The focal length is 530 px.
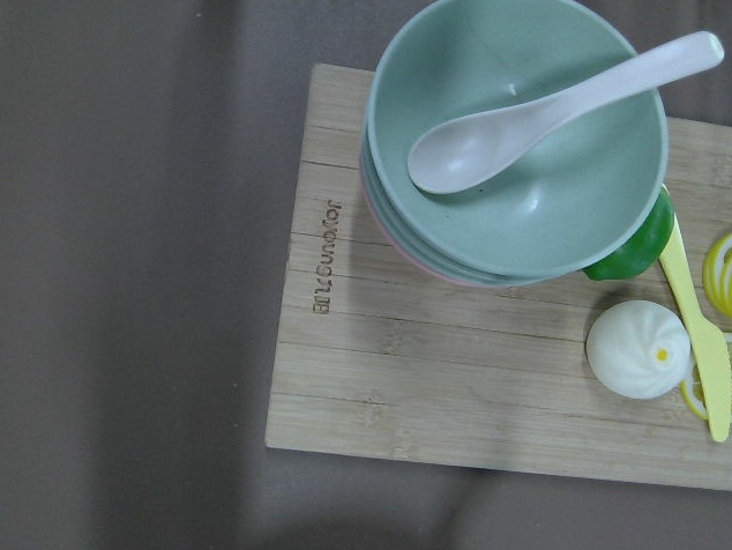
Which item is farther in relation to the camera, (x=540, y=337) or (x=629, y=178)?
(x=540, y=337)

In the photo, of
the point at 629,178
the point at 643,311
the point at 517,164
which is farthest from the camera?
the point at 643,311

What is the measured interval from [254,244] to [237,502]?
159 millimetres

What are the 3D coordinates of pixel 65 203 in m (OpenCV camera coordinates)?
(-0.185, -0.044, 0.327)

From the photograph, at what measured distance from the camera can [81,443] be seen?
324 mm

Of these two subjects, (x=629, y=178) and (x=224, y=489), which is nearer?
(x=629, y=178)

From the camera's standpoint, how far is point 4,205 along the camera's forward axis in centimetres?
32.5

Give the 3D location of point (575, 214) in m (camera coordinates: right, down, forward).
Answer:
(0.105, -0.030, 0.268)

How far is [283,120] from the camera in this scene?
338 mm

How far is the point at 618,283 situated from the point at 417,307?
13.3 cm

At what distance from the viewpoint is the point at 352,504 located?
334 millimetres

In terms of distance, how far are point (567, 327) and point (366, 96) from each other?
0.194 m

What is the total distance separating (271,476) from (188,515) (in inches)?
2.17

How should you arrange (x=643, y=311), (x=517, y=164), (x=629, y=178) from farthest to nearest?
1. (x=643, y=311)
2. (x=517, y=164)
3. (x=629, y=178)

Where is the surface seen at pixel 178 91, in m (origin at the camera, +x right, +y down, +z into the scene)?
(-0.118, -0.115, 0.334)

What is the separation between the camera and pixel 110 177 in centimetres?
33.0

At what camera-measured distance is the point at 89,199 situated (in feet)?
1.077

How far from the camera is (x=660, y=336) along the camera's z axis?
12.30 inches

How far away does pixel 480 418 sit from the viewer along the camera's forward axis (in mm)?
336

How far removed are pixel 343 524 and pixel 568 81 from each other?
0.287 meters

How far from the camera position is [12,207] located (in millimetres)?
325

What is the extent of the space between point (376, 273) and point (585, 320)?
139 mm
